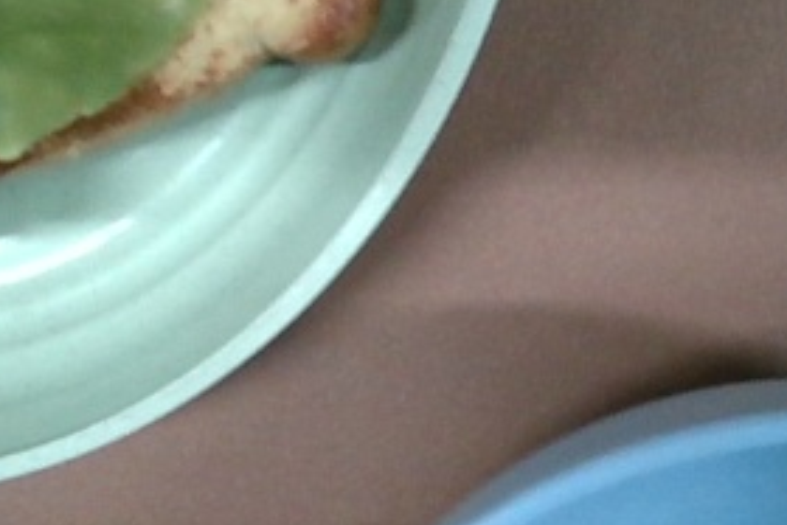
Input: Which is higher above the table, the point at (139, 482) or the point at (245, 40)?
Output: The point at (245, 40)
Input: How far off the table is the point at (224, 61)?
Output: 2.5 cm
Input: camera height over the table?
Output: 15.8 cm
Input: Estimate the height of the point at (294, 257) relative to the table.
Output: 2.4 cm
